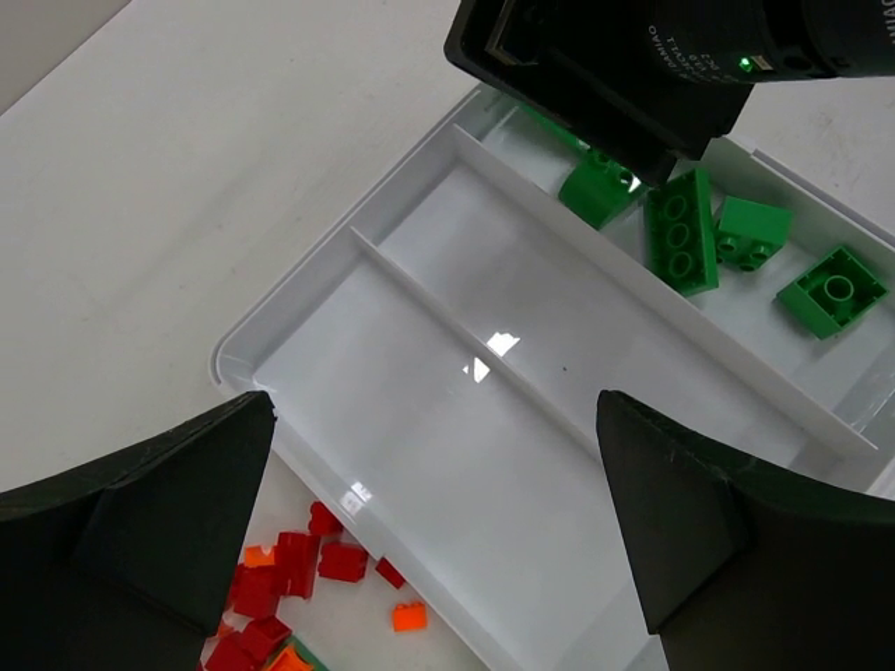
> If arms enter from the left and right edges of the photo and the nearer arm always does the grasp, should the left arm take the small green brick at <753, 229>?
no
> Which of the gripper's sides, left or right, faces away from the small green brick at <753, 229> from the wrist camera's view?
left
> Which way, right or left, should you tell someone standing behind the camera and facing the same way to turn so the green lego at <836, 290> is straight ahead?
right
